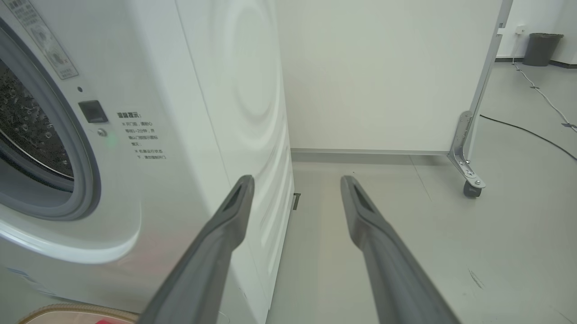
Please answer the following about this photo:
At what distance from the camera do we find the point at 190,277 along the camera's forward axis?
61 millimetres

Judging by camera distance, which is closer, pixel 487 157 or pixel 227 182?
pixel 227 182

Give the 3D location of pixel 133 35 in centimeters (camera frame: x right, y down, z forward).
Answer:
(-10.5, -9.8, 14.7)

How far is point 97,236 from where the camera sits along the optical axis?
342 mm

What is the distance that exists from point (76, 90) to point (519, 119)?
70.07 inches

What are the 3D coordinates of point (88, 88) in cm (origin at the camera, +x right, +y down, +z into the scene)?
(-17.9, -8.1, 19.3)

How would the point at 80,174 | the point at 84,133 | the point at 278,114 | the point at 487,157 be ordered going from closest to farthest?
1. the point at 84,133
2. the point at 80,174
3. the point at 278,114
4. the point at 487,157

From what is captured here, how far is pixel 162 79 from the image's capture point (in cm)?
16.6

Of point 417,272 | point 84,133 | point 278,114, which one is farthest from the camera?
point 278,114

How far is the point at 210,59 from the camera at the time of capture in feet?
0.763

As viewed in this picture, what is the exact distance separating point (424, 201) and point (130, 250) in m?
0.795

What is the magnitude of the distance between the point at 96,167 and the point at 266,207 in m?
0.279

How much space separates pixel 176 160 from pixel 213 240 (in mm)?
154

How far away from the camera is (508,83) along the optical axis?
169.1cm

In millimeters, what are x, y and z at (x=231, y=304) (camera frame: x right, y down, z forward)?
(-93, 214, 371)

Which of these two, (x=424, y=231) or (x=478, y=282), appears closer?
(x=478, y=282)

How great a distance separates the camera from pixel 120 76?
6.47 inches

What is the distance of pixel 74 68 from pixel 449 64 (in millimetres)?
865

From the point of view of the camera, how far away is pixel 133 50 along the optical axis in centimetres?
15.3

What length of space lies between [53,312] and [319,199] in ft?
2.315

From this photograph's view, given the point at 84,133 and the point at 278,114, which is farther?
the point at 278,114

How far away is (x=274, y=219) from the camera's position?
0.514 m

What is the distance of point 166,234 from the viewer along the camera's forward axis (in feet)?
0.893
